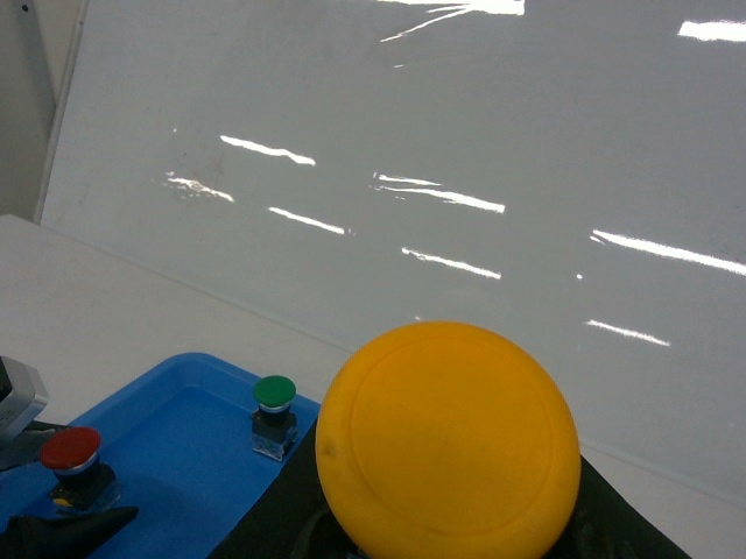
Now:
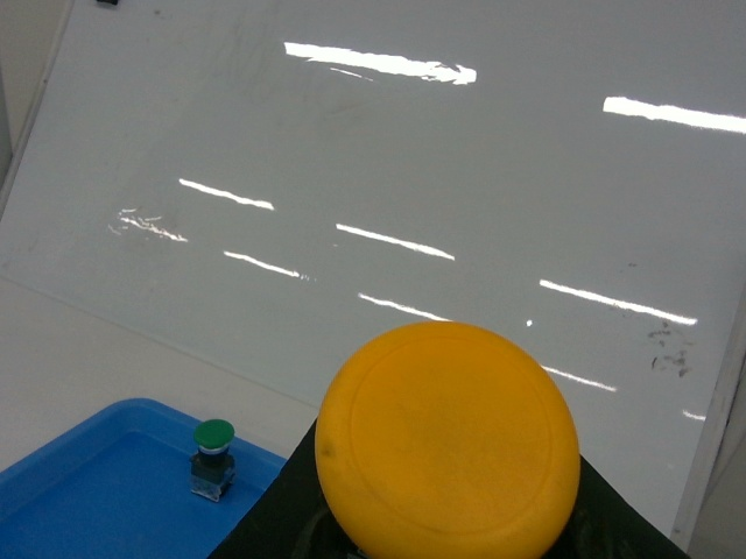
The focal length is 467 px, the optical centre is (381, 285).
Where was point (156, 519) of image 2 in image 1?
[219, 479]
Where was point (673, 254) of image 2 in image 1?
out of view
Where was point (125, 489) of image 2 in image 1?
[186, 446]
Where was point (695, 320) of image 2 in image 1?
out of view
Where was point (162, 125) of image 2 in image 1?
[203, 63]
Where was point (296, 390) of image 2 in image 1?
[355, 345]
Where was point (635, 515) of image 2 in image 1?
on the gripper
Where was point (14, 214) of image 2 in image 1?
[62, 167]
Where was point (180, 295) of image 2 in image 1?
[230, 246]
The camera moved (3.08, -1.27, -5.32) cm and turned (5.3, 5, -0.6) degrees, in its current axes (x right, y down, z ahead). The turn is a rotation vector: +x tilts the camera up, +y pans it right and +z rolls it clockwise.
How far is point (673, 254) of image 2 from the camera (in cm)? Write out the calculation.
In image 1: out of view, so can't triangulate
Depth ≈ 55.4 cm
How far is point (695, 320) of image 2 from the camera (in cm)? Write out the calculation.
In image 1: out of view, so can't triangulate
Depth ≈ 54.3 cm
